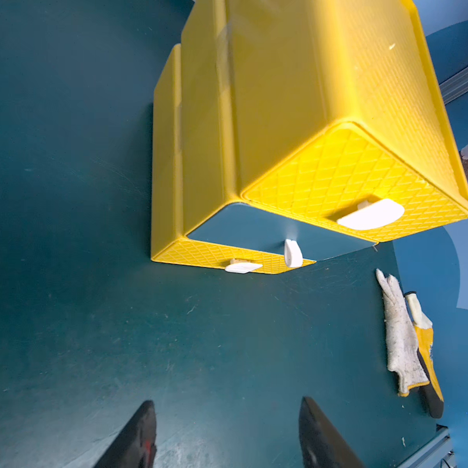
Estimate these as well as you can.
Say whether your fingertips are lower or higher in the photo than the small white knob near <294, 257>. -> The fingertips are lower in the photo.
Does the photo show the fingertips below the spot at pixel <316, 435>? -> No.
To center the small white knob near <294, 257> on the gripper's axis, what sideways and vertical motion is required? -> It's 5.9 cm right and 2.5 cm down in the gripper's frame.
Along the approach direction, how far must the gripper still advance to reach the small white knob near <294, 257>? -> Still 14.3 cm.
